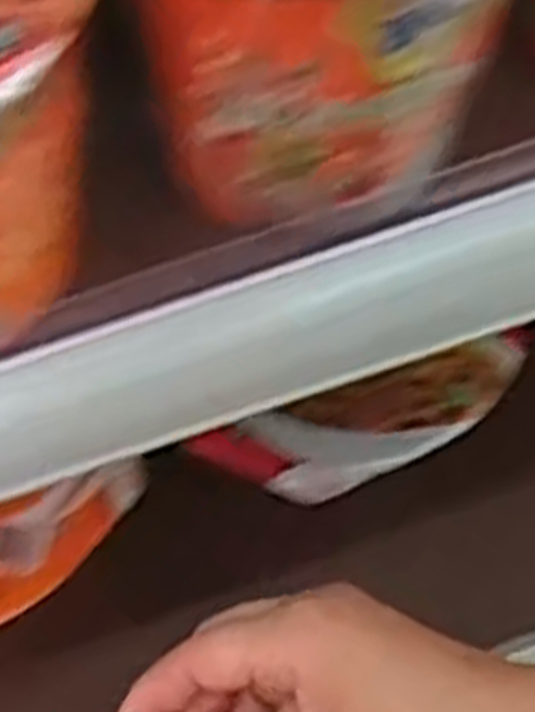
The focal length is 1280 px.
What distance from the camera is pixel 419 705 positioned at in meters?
0.353

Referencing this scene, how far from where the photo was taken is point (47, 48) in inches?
10.71

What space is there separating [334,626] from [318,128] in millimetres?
140

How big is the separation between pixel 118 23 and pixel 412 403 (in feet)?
0.945

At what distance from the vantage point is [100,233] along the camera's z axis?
1.231 ft

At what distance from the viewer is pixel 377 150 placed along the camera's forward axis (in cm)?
34.1

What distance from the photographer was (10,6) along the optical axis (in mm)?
274

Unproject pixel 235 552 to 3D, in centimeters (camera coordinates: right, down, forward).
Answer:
(-1.7, 10.5, 68.0)

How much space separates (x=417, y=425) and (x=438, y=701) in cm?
22.5

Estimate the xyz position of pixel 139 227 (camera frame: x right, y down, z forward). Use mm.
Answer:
(-37, -37, 374)

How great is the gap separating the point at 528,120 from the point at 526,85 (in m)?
0.012

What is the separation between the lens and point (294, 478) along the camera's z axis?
0.548 m

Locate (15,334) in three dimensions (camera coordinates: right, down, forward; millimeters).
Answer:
(-65, -6, 329)

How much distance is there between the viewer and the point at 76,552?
532 mm

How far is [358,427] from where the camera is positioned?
1.858 feet

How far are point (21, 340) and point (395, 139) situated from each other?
0.359ft

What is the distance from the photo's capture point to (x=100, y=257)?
38.1 centimetres
